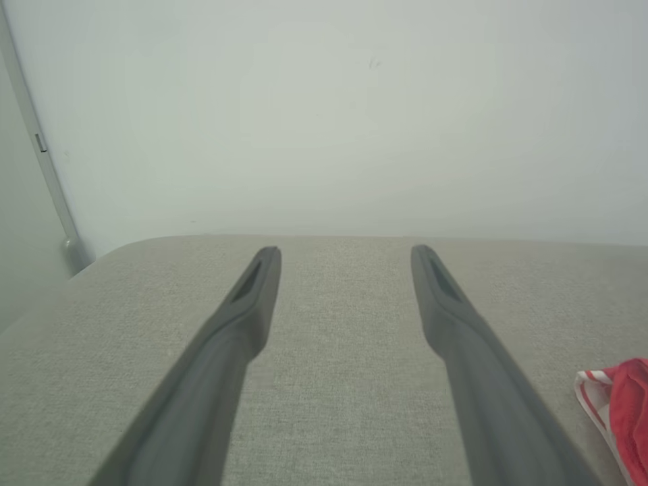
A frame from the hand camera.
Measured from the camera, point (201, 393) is 6.5 cm away.
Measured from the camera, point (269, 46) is 57.7 cm away.
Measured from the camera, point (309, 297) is 36.2 cm away.
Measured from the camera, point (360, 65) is 57.5 cm away.
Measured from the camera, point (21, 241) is 66.8 cm away.
